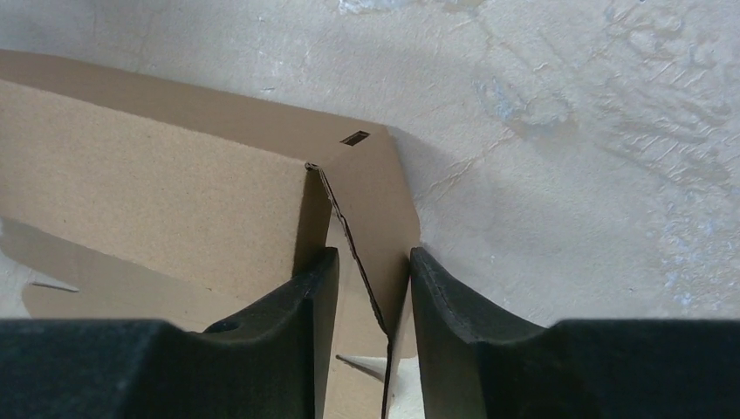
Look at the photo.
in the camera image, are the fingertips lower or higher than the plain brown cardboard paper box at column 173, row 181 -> lower
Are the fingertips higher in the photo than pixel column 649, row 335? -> yes
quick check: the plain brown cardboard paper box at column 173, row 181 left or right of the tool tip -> left
